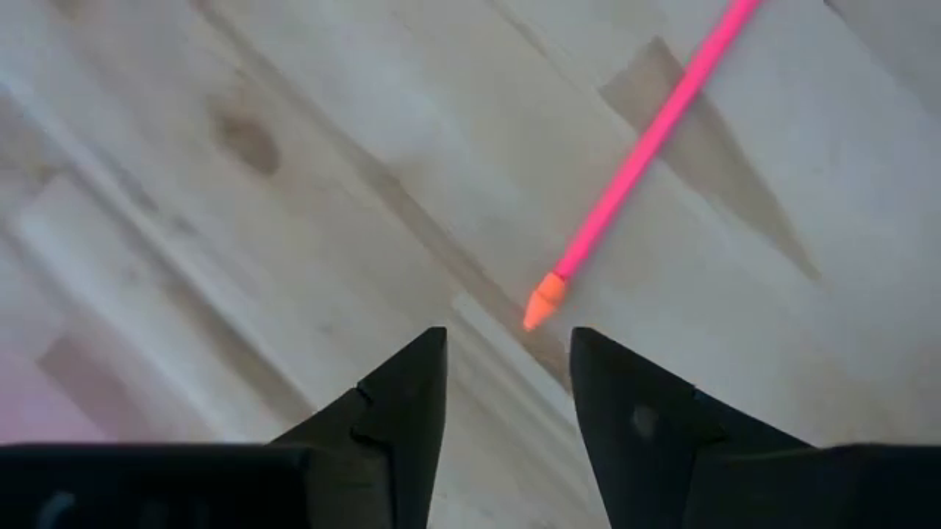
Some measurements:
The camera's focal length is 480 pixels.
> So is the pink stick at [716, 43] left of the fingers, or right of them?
right
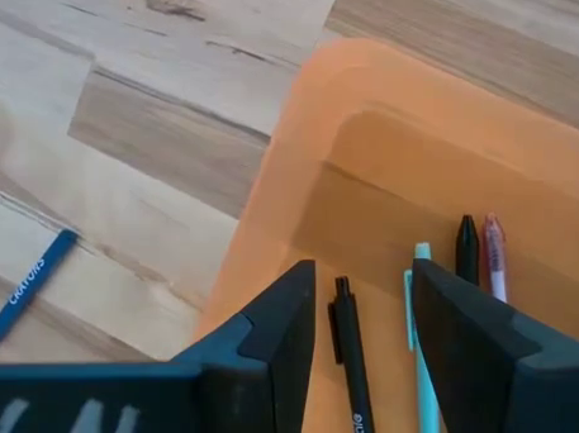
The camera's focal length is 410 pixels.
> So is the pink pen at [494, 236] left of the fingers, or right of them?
right
